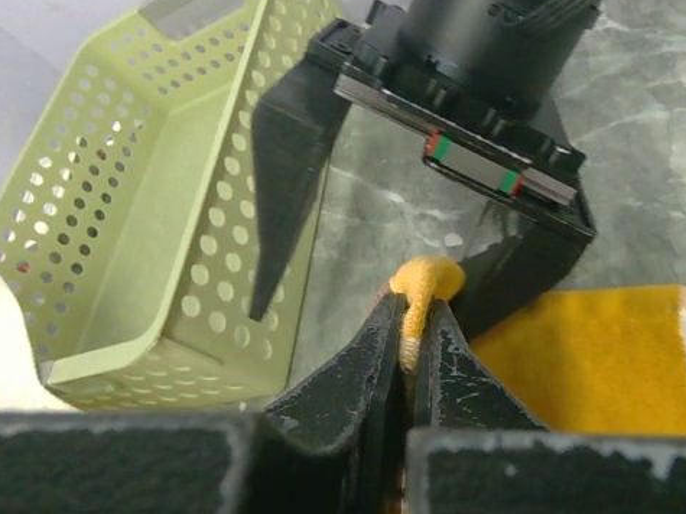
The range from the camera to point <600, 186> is 10 inches.
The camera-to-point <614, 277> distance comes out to 9 inches.
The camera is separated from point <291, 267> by 13 inches.
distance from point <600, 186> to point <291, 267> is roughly 6 inches
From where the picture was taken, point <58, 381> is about 11 inches away.
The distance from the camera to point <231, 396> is 12 inches.
